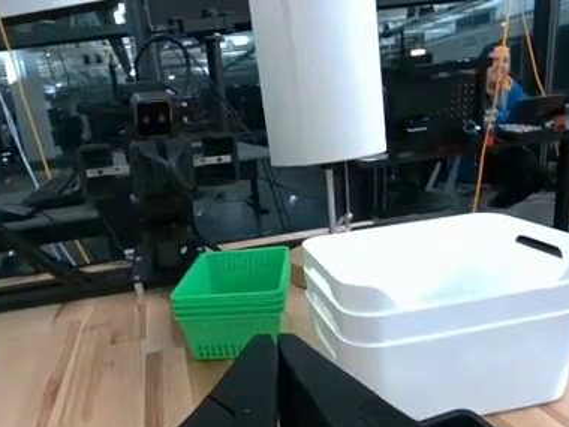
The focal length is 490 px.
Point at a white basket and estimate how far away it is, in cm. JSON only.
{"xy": [487, 369], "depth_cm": 35.3}
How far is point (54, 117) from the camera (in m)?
3.40
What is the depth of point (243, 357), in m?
0.09
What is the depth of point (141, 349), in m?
0.55
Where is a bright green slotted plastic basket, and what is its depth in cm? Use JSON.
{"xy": [228, 298], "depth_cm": 46.8}
